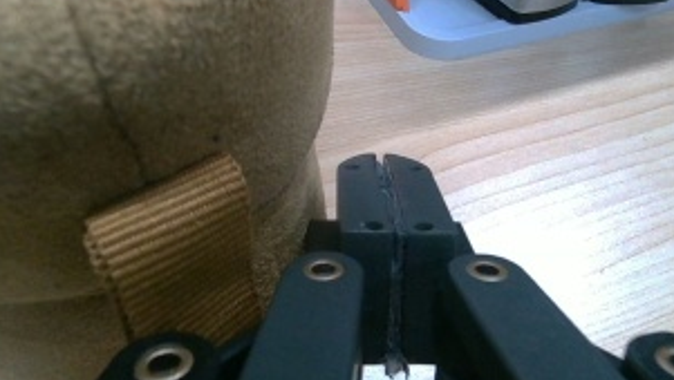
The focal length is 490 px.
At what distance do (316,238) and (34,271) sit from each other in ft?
0.16

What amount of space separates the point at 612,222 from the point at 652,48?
13.8 centimetres

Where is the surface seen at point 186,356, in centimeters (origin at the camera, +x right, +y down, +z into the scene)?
(-1.9, 2.1, 6.1)

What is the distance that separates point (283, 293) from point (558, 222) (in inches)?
6.33

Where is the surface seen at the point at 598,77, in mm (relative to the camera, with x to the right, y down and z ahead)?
(139, -60, 255)

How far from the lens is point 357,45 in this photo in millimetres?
258

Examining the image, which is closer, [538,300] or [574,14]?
[538,300]

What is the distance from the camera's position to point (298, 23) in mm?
72

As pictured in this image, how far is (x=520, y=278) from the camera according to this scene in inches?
2.93

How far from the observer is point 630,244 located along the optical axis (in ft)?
0.63

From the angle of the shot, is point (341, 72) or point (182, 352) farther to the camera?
point (341, 72)

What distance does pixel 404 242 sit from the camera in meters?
0.09

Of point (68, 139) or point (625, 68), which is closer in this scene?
point (68, 139)

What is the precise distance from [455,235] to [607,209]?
150mm

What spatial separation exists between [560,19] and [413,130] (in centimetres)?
12.0

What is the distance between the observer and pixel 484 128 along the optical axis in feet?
0.74

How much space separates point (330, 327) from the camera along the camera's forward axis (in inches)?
2.52

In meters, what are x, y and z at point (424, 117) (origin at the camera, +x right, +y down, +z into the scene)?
(0.041, -0.034, 0.229)

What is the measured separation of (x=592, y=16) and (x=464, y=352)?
0.884ft

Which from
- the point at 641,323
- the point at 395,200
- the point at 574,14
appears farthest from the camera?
the point at 574,14

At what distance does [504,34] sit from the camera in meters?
0.26

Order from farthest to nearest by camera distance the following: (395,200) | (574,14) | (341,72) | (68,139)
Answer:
(574,14), (341,72), (395,200), (68,139)

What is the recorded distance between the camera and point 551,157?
0.718 feet
